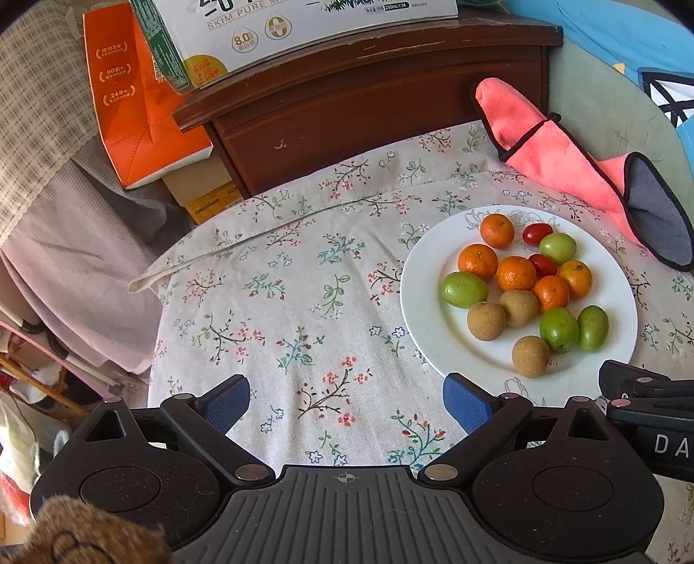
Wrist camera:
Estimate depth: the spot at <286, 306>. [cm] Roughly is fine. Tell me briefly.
Its depth is about 30 cm.
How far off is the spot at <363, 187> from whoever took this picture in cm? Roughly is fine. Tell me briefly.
Close to 37 cm.
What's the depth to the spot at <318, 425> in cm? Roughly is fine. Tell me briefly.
23 cm, roughly.
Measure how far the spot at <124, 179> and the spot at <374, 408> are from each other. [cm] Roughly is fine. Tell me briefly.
I get 50 cm.
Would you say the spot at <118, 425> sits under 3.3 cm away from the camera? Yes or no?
No
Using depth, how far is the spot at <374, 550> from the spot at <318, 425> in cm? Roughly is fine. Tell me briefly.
Just about 20 cm.
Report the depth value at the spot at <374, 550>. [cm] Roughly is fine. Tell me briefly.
The spot at <374, 550> sits about 4 cm away.
